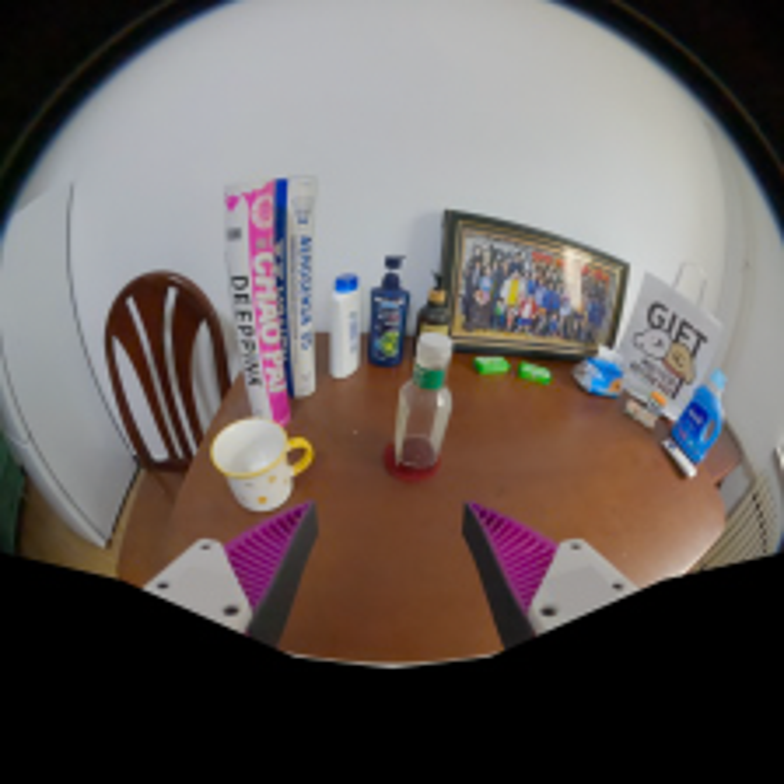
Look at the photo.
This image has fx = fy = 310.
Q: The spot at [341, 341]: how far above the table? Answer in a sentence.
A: Its height is 8.3 centimetres.
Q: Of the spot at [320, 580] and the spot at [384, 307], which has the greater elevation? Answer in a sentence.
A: It's the spot at [384, 307].
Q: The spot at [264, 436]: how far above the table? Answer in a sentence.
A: It's 6.8 centimetres up.
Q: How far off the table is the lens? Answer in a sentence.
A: It's 35.6 centimetres up.
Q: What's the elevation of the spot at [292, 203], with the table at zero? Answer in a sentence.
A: It's 34.6 centimetres up.
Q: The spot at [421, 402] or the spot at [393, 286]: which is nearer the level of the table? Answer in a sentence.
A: The spot at [421, 402] is lower.
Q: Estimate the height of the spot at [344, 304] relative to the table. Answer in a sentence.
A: It's 15.9 centimetres up.
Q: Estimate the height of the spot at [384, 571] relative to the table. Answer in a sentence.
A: Its height is 0.0 centimetres.
